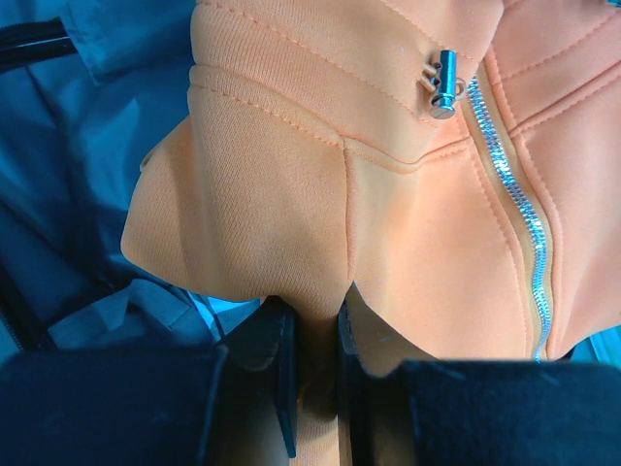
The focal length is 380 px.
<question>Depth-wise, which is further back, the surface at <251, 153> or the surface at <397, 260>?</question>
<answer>the surface at <397, 260></answer>
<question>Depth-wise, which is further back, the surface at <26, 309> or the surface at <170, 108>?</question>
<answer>the surface at <170, 108></answer>
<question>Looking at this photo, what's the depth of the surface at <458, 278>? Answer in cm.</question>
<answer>19 cm</answer>
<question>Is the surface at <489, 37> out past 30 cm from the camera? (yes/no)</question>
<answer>no</answer>
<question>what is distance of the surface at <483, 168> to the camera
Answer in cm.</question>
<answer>18 cm</answer>
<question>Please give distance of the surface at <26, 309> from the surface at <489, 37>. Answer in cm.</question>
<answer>29 cm</answer>
